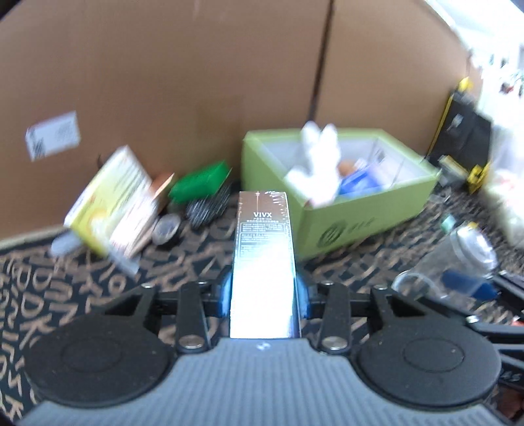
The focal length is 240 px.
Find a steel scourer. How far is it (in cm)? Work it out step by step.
Pixel: (206, 206)
Opposite edges: (206, 197), (216, 219)
Span in the image = sqrt((216 - 206)^2 + (219 - 197)^2) = 24 px
Physical span: about 3.1 cm
Distance from the camera = focal length * physical span / span in the image = 240 * 3.1 / 24 = 31.0 cm
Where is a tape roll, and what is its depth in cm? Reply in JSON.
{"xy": [167, 225], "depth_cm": 28.0}
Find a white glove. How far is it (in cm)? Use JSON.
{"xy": [314, 167], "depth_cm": 33.9}
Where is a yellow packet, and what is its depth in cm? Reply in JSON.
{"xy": [110, 197], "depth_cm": 24.5}
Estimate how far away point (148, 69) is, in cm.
22.9
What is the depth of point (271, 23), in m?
0.26
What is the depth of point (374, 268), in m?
0.28
